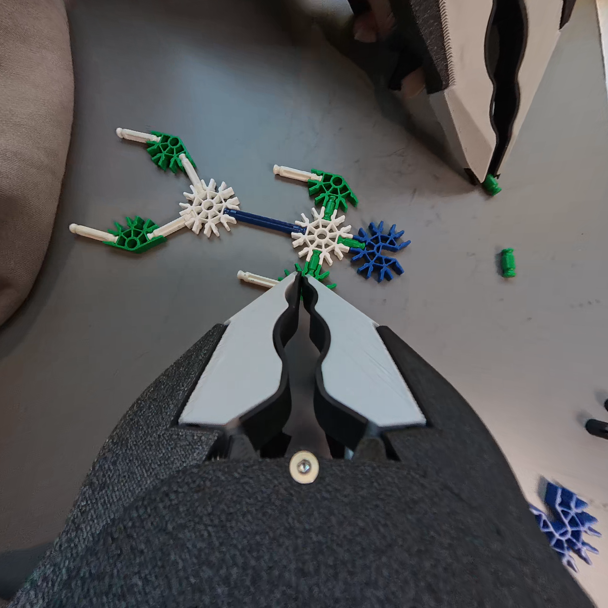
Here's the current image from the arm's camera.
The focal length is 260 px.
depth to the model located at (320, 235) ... 16 cm
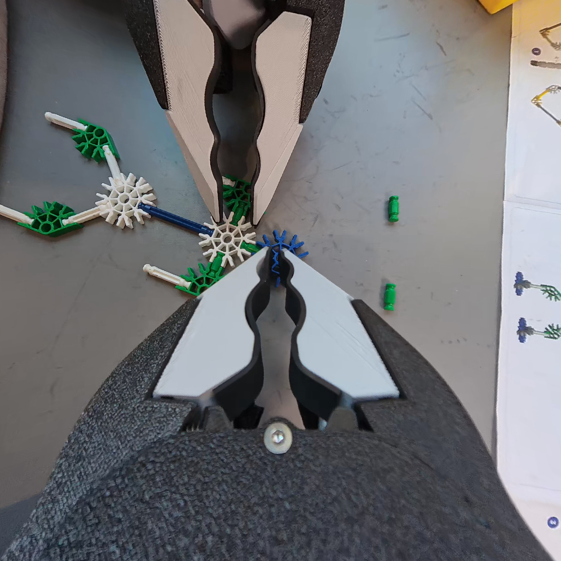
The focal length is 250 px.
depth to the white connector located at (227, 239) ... 17 cm
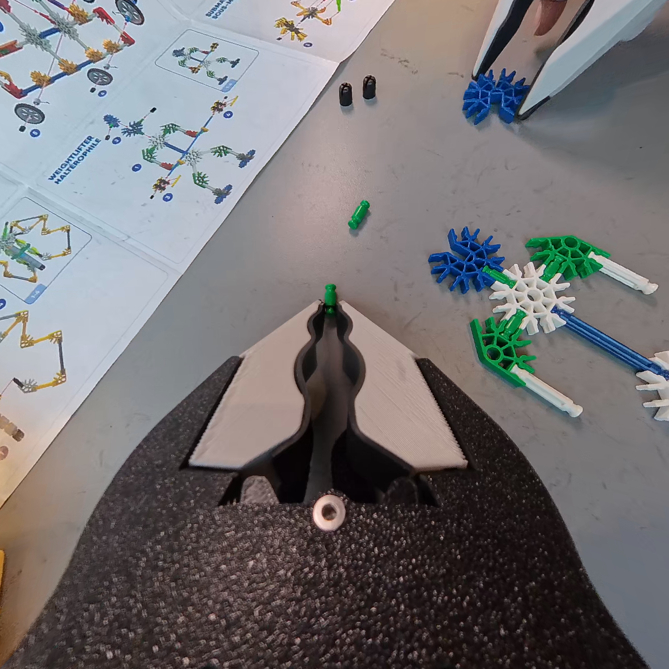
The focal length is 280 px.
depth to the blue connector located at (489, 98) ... 18 cm
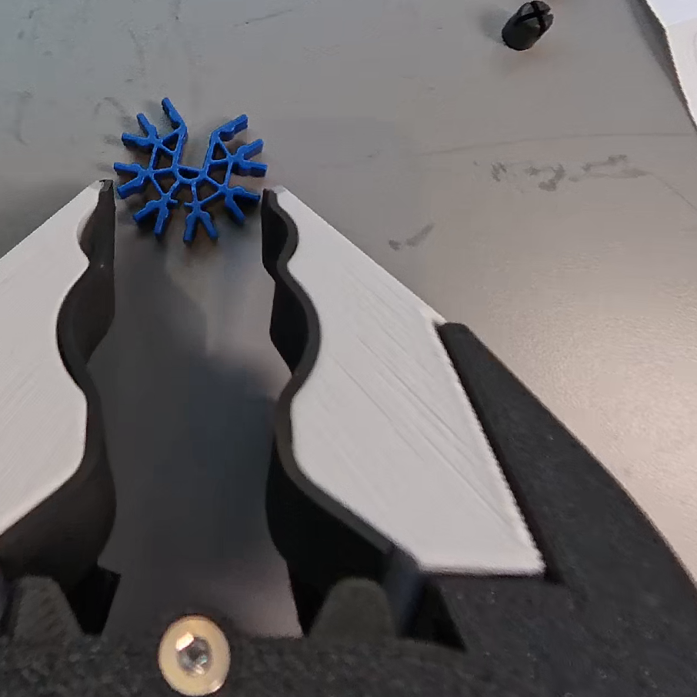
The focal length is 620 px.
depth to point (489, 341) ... 16 cm
